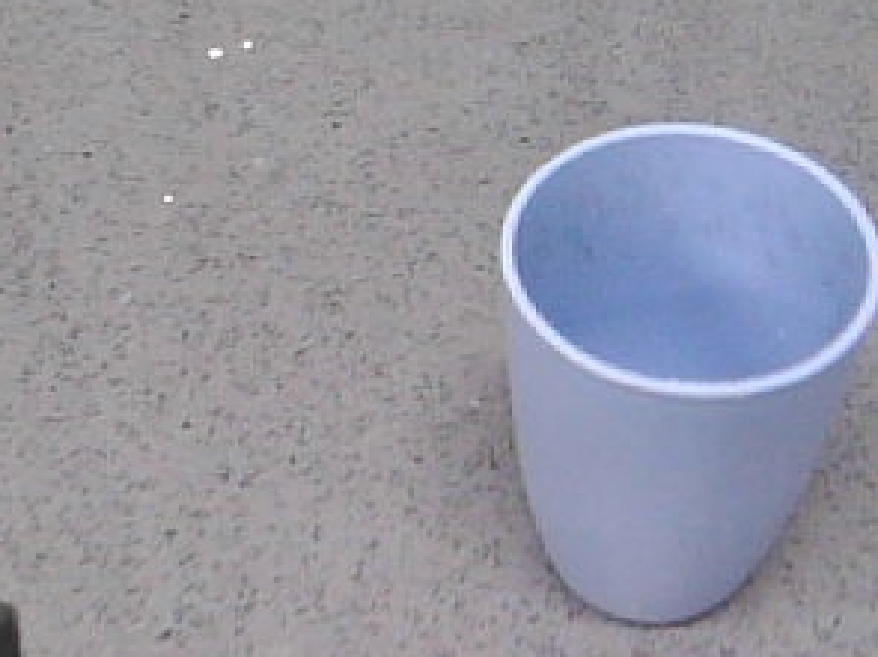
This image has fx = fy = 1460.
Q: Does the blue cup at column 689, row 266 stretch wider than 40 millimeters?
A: Yes.
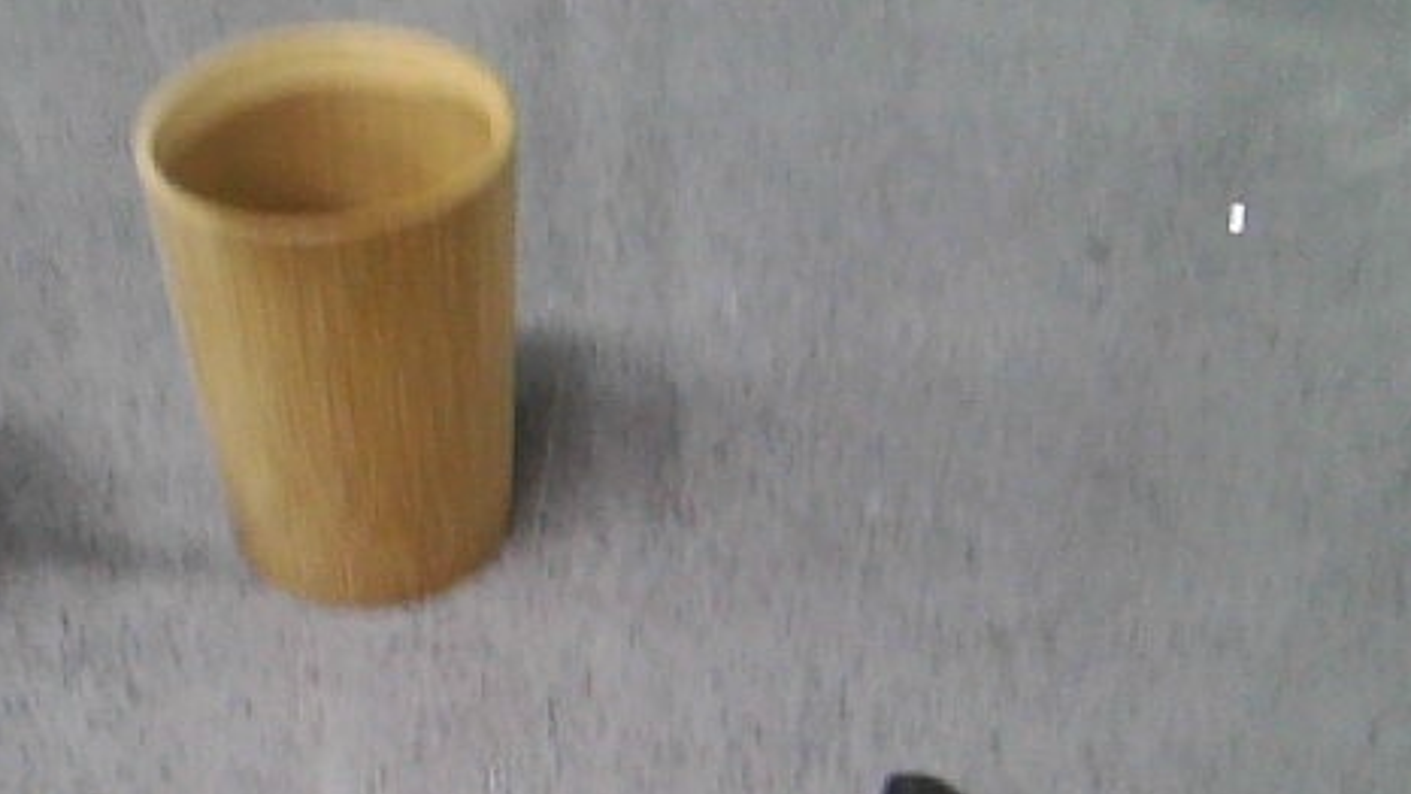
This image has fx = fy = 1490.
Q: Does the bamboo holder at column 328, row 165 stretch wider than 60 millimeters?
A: Yes.
